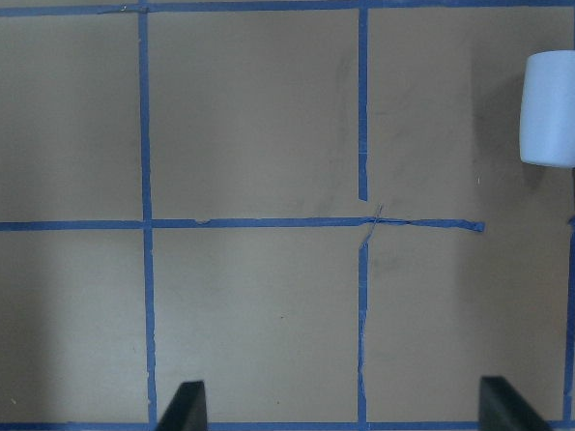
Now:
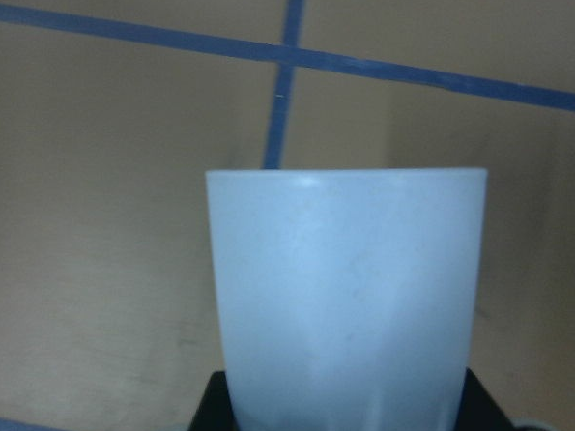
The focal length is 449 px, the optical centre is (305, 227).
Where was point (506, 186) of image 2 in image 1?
[482, 51]
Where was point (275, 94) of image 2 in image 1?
[357, 25]
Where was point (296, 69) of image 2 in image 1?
[365, 10]
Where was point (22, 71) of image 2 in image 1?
[224, 36]
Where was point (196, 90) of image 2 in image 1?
[316, 30]
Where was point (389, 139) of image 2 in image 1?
[419, 37]
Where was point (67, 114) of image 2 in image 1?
[251, 54]
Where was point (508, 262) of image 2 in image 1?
[489, 89]
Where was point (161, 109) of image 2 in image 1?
[300, 43]
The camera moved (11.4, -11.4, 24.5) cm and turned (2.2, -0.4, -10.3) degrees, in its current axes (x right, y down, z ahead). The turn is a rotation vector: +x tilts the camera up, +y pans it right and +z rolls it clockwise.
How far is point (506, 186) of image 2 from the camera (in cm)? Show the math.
In image 1: (482, 51)
Lens distortion: small
Without the rotation = (482, 51) rotated by (-2.2, 0.4, 10.3) degrees = (510, 104)
Shift in y = 104 - 186 = -82 px
Pixels from centre = 104 - 227 = -123 px
Depth = (focal length * move down - pixels from centre * move ahead) / shift = (449 * (-11.4) - (-123) * 24.5) / (-82) = (-5118.6 - (-3013.5)) / (-82) = -2105.1 / (-82) = 25.7 cm
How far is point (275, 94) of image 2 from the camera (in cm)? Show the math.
In image 1: (357, 25)
Lens distortion: small
Without the rotation = (357, 25) rotated by (-2.2, 0.4, 10.3) degrees = (393, 58)
Shift in x = 393 - 275 = 118 px
Pixels from centre = 393 - 305 = 88 px
Depth = (focal length * move right - pixels from centre * move ahead) / shift = (449 * 11.4 - 88 * 24.5) / 118 = (5118.6 - 2156) / 118 = 2962.6 / 118 = 25.1 cm
